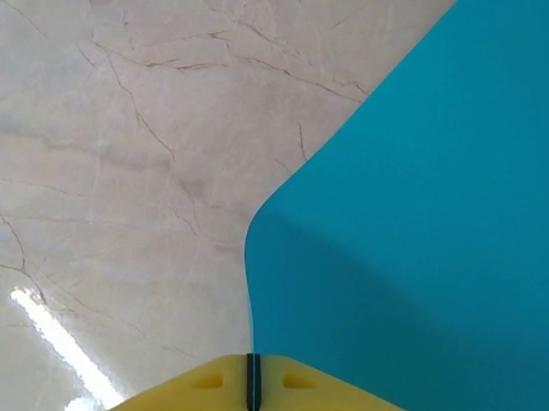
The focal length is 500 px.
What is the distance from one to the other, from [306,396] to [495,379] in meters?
0.06

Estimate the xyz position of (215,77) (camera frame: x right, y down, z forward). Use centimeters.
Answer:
(-1.5, -3.3, 12.9)

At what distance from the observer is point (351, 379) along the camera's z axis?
11.3cm

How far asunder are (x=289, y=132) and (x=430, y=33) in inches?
1.63

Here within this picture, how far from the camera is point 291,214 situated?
0.395ft

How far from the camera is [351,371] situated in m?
0.11

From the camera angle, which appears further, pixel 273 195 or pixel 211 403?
pixel 273 195

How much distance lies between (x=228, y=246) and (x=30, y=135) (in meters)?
0.06

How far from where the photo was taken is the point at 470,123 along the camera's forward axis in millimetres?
116

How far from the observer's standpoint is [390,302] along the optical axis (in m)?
0.11

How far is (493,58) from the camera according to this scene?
11.8cm

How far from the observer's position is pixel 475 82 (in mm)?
118

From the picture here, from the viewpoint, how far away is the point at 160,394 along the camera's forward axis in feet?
0.24

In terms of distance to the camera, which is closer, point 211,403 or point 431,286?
point 211,403

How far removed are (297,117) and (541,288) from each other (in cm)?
6.6

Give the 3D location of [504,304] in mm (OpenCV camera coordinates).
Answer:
(49, 21, 110)

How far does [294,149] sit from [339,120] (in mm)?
13

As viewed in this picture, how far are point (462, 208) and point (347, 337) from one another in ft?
0.13

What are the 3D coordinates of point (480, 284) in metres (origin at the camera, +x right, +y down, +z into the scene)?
(0.044, 0.017, 0.111)

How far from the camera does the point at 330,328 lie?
0.12 m
